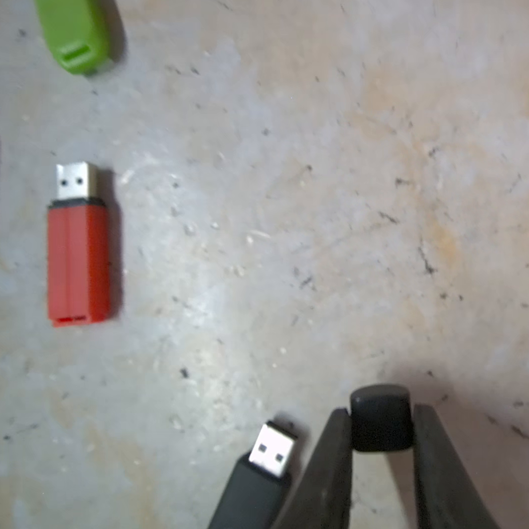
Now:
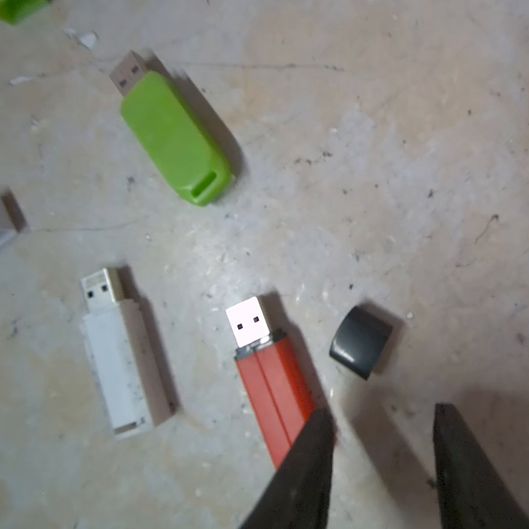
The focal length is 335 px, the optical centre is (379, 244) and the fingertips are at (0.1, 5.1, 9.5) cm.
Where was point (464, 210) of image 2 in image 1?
[287, 154]
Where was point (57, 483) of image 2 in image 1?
out of view
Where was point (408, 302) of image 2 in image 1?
[217, 213]
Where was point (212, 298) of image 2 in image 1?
[55, 157]
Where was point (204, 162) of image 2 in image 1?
[83, 35]
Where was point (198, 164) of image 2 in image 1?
[77, 35]
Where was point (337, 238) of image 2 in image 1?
[179, 142]
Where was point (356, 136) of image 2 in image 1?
[223, 65]
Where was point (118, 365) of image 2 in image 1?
out of view
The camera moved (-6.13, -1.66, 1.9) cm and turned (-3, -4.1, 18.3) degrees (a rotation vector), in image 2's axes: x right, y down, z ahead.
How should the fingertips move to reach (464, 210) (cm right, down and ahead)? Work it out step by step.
In image 1: (287, 154)
Lens distortion: small
Corrected for the turn = (287, 154) rotated by (3, 4.1, -18.3) degrees = (285, 167)
Parallax in x = 285 − 464 = -179 px
Pixels from centre = 285 − 379 = -94 px
Depth = (focal length × move right − pixels from centre × move ahead) / parallax = (335 × (-6.13) − (-94) × 1.9) / (-179) = (-2053.55 − (-178.6)) / (-179) = -1874.95 / (-179) = 10.5 cm
Right of the camera = (x − centre x) × depth / focal length = (464 − 379) × 10.5 / 335 = 2.7 cm
Down from the camera = (y − centre y) × depth / focal length = (210 − 244) × 10.5 / 335 = -1.1 cm
Offset = (right, down, depth) − fingertips = (2.7, -1.1, 10.5) − (0.1, 5.1, 9.5) = (2.6, -6.2, 1.0) cm
Between the fingers? no
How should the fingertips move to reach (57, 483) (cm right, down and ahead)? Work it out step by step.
In image 1: out of view, so can't triangulate
Depth ≈ 12.5 cm
Right of the camera ≈ -12.1 cm
Down from the camera ≈ 8.3 cm
Offset = (right, down, depth) − fingertips = (-12.1, 8.3, 12.5) − (0.1, 5.1, 9.5) = (-12.2, 3.2, 3.0) cm
Between the fingers? no
